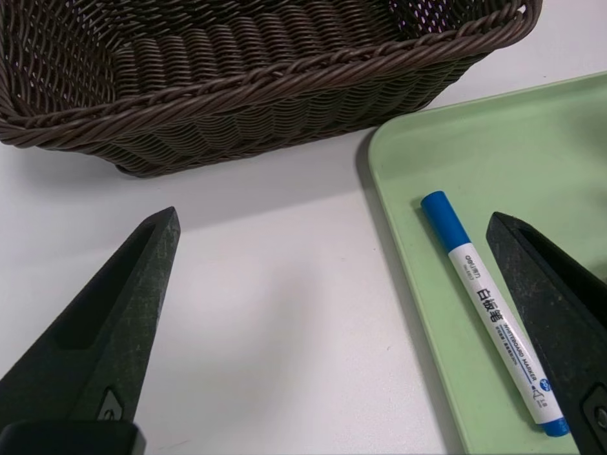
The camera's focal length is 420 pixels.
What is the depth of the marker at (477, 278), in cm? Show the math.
True size: about 14.5 cm
Edges: (432, 192), (561, 436)
Apparent size = sqrt((561 - 432)^2 + (436 - 192)^2) = 276 px
Depth = focal length * true size / apparent size = 420 * 14.5 / 276 = 22.1 cm
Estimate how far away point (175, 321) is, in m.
0.256
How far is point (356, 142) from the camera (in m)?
0.302
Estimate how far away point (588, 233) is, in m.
0.257
